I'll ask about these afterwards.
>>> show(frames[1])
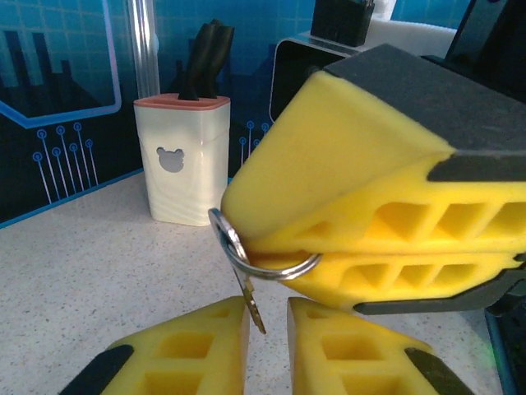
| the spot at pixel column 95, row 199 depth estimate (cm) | 63.2 |
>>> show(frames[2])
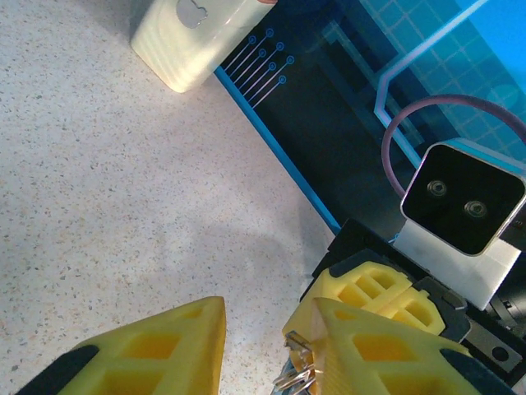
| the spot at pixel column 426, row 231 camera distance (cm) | 16.9 |
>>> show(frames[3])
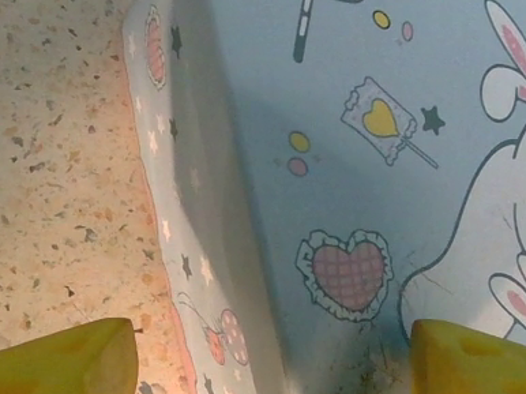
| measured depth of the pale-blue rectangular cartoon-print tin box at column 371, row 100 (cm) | 9.9 |
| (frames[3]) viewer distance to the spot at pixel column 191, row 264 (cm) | 12.6 |
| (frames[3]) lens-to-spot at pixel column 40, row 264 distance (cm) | 13.8 |
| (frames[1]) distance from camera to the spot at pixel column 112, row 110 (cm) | 72.3 |
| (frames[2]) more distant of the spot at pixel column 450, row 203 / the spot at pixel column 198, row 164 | spot at pixel column 198, row 164 |
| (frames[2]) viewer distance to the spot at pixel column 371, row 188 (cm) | 68.9 |
